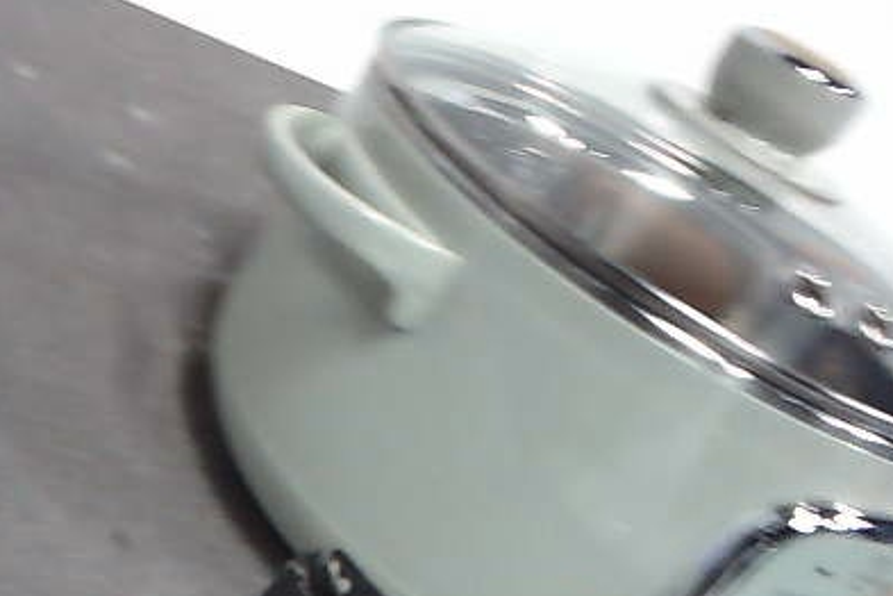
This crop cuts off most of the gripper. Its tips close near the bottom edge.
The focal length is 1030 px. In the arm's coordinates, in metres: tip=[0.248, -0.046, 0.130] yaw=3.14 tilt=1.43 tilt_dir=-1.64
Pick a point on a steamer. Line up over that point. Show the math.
Steamer: at (535, 492)
Going straight down, the gripper lands: below the picture
Offset right in the picture ≈ 0.076 m
Offset up in the picture ≈ 0.109 m
Picture right, in the arm's axes = (cos(yaw), sin(yaw)) = (cos(3.14), sin(3.14)) = (-1.000, 0.002)
Picture up, in the arm's axes = (-sin(yaw), cos(yaw)) = (-0.002, -1.000)
Move = offset right · picture right + offset up · picture up = 0.076 · (-1.000, 0.002) + 0.109 · (-0.002, -1.000) = (-0.076, -0.109) m
Target = tip + move = (0.248, -0.046) + (-0.076, -0.109) = (0.172, -0.155) m
Length of the move = √((-0.076)² + (-0.109)²) = 0.133 m
Lined up to begin with (within 0.02 m)? 0.133 ≥ 0.02, so no
